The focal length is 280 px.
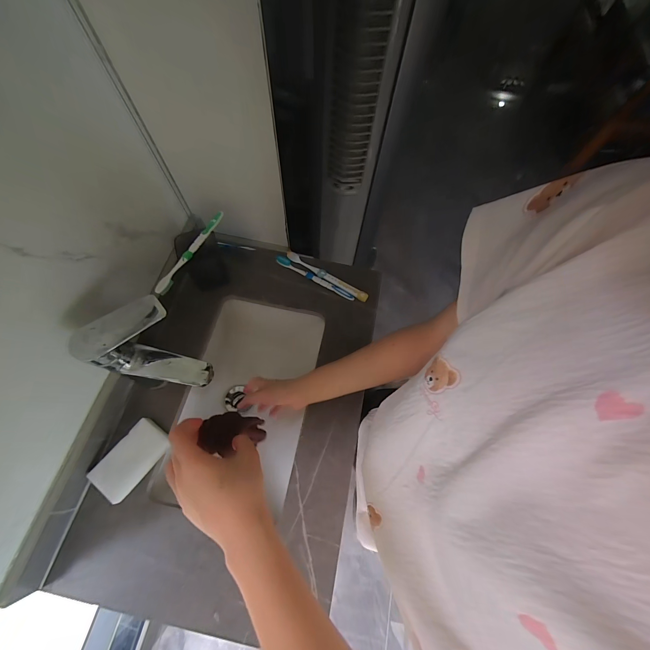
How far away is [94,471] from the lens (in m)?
0.409

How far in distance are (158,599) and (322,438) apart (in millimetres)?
295

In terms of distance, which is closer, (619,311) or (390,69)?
(619,311)

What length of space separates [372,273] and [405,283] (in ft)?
3.336

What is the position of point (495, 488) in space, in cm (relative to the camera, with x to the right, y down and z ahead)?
(10.5, 10.1, 17.4)

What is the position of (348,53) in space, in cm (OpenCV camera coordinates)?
(5.2, -59.5, 62.0)

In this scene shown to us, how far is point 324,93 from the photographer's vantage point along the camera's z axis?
695mm

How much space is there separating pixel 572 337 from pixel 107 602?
0.603m

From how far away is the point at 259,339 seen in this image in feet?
2.044

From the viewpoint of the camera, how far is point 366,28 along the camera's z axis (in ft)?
1.900

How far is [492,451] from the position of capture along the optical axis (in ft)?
0.583

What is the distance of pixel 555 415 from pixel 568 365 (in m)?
0.031

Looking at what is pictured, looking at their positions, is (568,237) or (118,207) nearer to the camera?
(568,237)

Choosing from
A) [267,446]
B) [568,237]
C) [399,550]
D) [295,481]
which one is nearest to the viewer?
[568,237]

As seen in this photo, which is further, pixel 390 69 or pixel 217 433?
pixel 390 69

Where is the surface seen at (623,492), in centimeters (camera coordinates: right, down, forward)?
(13.8, 7.7, 13.1)

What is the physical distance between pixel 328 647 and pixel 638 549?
0.214m

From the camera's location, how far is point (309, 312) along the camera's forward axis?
1.829ft

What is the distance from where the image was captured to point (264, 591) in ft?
0.712

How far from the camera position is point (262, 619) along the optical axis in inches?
8.33

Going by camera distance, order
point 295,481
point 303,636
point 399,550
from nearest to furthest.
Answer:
point 303,636 < point 399,550 < point 295,481

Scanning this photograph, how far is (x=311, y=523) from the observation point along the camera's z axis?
0.415m

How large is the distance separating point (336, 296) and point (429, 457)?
14.31 inches
